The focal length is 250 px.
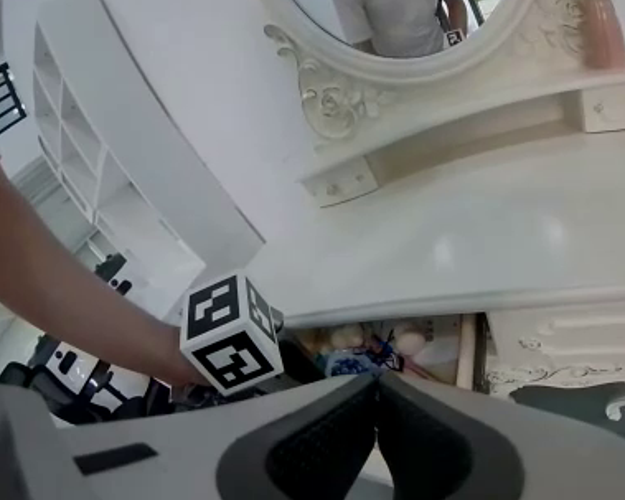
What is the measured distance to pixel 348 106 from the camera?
1.642ft

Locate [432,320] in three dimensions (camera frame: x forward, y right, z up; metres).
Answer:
(0.330, 0.174, -0.107)

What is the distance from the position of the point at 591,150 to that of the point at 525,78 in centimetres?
19.4

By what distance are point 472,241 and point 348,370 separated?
27.0 centimetres

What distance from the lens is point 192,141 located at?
87.2 cm

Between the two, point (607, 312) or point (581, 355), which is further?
point (581, 355)

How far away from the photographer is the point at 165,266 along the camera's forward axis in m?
1.419

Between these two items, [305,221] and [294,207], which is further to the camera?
[294,207]

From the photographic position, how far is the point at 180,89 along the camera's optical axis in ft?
2.418

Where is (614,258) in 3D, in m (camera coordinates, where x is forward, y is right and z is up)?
(0.109, 0.240, -0.005)

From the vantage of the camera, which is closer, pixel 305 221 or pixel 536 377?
pixel 536 377

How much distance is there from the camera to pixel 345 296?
11.67 inches

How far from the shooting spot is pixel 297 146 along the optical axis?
0.677 metres

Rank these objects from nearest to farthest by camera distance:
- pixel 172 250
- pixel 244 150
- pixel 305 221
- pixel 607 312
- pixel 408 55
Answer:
pixel 607 312 < pixel 408 55 < pixel 305 221 < pixel 244 150 < pixel 172 250

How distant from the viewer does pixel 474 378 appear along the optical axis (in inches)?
8.01

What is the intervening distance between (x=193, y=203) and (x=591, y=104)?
3.487 feet

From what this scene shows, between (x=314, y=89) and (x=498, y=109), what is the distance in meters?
0.396

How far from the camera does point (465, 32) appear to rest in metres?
0.317

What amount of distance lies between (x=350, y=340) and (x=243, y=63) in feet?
2.289

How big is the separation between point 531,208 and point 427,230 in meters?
0.131

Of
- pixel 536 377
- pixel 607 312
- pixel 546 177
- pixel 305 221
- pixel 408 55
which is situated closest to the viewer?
pixel 607 312

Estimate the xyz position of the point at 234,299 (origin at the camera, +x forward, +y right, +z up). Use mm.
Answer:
(198, -61, -38)

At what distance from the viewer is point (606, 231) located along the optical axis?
0.127 metres
